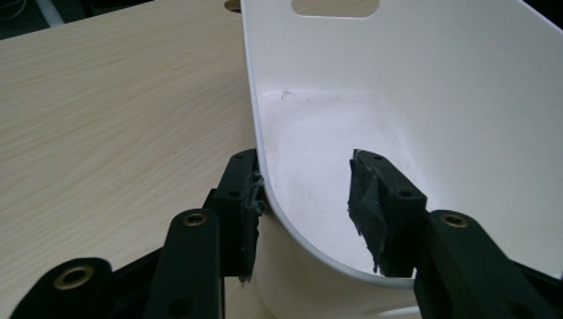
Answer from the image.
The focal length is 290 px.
(1) Along the viewing direction, how far away is point (377, 188)?
Solution: About 8.8 centimeters.
(2) Is point (276, 23) less than 40 centimeters from the camera? True or false?
Solution: true
(3) Tell me how far into the scene point (185, 198) sits, measured from the camera.
Solution: 24.4 centimeters.
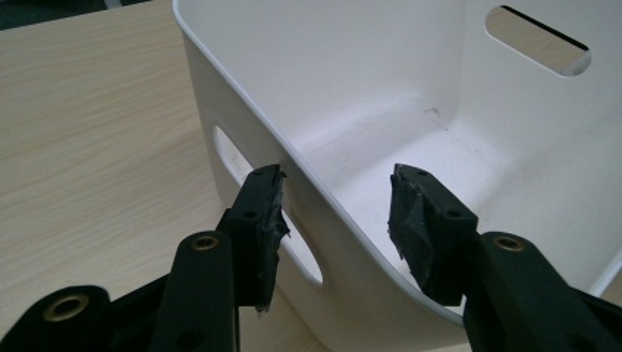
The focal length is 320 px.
(4) Along the viewing direction, how far away is point (521, 210)?
Solution: About 26.5 centimeters.
(5) Is point (27, 263) less than 30 centimeters from the camera? True or false?
Solution: true
(6) Tell me how far into the scene point (500, 330) sits, measured from the camera.
Solution: 6.2 centimeters.
